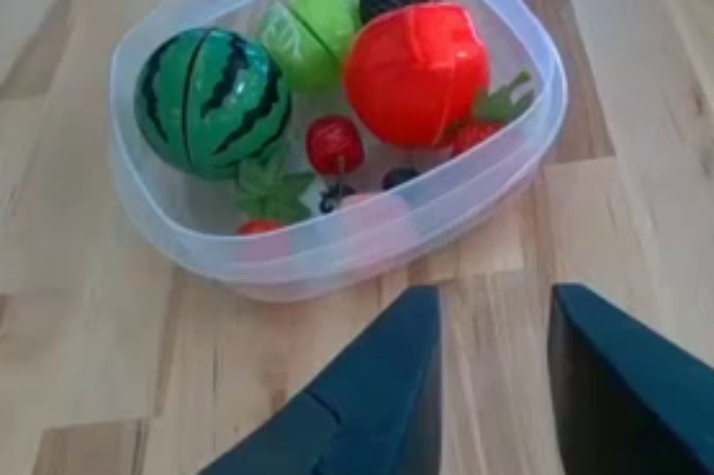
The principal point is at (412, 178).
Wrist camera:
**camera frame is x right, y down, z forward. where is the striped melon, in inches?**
(-3.1, -1.2, 11.9)

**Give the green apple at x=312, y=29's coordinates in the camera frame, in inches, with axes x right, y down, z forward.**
(-1.8, -2.3, 12.9)

